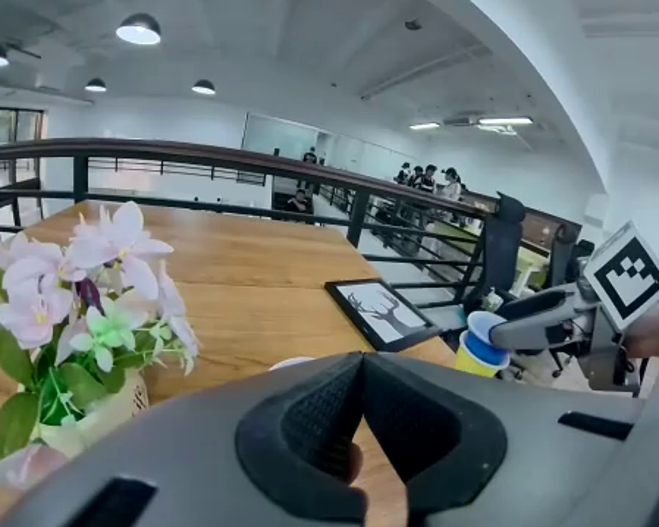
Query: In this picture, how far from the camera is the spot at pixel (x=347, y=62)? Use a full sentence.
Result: The camera is separated from the spot at pixel (x=347, y=62) by 375.0 centimetres.
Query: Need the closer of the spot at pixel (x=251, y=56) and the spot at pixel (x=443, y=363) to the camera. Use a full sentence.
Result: For the spot at pixel (x=251, y=56) versus the spot at pixel (x=443, y=363), closer to the camera is the spot at pixel (x=443, y=363).
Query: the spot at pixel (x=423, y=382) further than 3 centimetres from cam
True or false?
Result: true
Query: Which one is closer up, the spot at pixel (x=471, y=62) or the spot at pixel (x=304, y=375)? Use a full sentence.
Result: Between the spot at pixel (x=304, y=375) and the spot at pixel (x=471, y=62), the nearer to the camera turns out to be the spot at pixel (x=304, y=375).
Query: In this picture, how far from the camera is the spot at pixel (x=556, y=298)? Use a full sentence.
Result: The camera is separated from the spot at pixel (x=556, y=298) by 19.1 centimetres.
